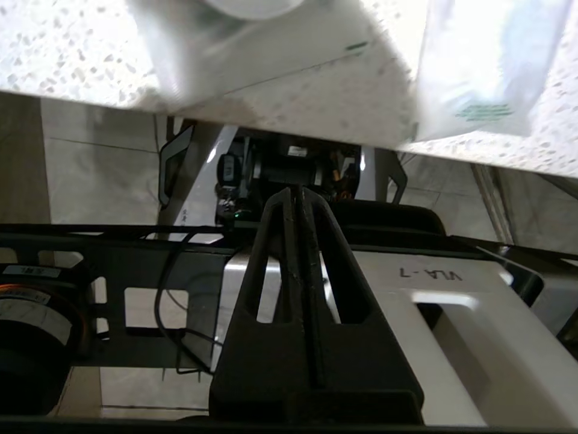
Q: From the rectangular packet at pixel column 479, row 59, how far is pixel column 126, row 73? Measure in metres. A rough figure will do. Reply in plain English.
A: My estimate is 0.17 meters.
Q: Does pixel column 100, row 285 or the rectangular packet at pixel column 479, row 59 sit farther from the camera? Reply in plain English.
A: That would be pixel column 100, row 285.
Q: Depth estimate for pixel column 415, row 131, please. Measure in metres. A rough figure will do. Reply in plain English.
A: 0.21 meters.
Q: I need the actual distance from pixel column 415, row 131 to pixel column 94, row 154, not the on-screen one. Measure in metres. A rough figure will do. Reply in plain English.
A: approx 1.05 meters
